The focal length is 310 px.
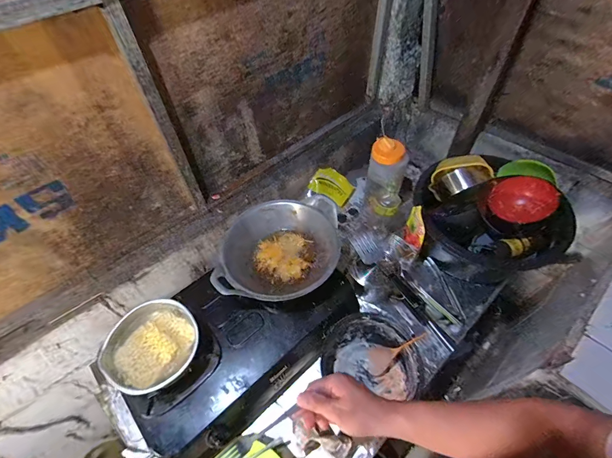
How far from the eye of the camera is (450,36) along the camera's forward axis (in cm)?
104.2

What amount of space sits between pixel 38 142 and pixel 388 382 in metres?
0.960

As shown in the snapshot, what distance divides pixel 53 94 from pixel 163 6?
27.2 centimetres

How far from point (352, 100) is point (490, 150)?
1.815 ft

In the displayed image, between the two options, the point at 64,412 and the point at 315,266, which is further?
the point at 64,412

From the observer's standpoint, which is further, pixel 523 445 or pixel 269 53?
pixel 269 53

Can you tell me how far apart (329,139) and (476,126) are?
21.21 inches

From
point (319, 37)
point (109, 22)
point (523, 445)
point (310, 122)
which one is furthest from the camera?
point (310, 122)

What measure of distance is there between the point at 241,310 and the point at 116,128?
52.8 centimetres

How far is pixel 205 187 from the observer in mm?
961

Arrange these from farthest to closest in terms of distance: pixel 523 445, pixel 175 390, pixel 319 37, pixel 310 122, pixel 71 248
1. pixel 310 122
2. pixel 319 37
3. pixel 71 248
4. pixel 175 390
5. pixel 523 445

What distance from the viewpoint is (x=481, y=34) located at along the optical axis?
0.938 m

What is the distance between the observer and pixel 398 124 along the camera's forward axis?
135.9 cm

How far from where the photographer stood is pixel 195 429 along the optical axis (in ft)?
2.188

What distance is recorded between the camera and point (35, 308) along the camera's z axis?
0.819m

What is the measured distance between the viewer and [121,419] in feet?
2.515

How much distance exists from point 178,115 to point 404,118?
3.163 feet

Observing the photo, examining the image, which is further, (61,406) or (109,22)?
(61,406)

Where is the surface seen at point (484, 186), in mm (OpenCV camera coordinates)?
(537, -129, 924)

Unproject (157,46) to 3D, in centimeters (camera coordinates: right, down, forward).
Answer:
(-31.4, -38.6, 65.1)

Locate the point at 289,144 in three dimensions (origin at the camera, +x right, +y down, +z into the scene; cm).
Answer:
(-5.9, -30.3, 109.6)

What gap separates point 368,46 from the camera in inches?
43.26

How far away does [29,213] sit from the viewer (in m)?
0.684
